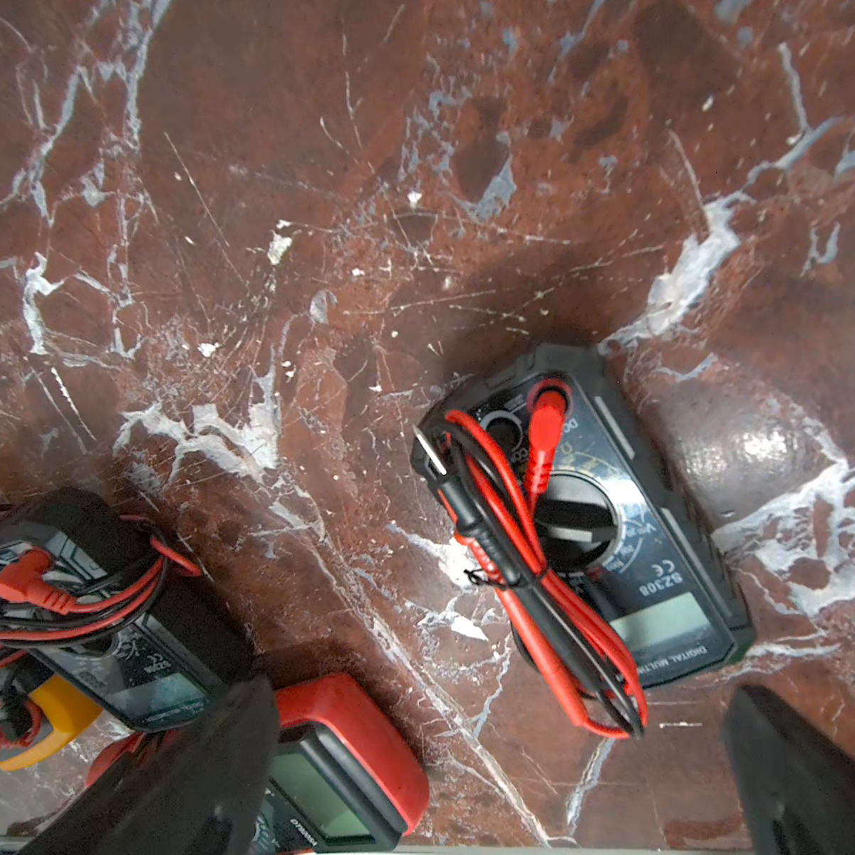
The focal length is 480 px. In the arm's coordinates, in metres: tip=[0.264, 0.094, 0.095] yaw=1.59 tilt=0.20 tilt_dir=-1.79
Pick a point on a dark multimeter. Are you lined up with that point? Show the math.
Dark multimeter: at (623, 539)
Where the gripper would land: (529, 564)
Error right in the image: about 0.026 m
Error up in the image: about -0.002 m
Image right, in the arm's axes = (cos(yaw), sin(yaw)) = (cos(1.59), sin(1.59)) = (-0.019, 1.000)
Image up, in the arm's axes = (-sin(yaw), cos(yaw)) = (-1.000, -0.019)
Move = error right * image right + error up * image up = 0.026 * (-0.019, 1.000) + (-0.002) * (-1.000, -0.019) = (0.002, 0.026) m
Target = tip + move = (0.264, 0.094) + (0.002, 0.026) = (0.266, 0.120) m
Length of the move = sqrt(0.002^2 + 0.026^2) = 0.026 m
Lined up (within 0.02 m)? 0.026 >= 0.02, so no
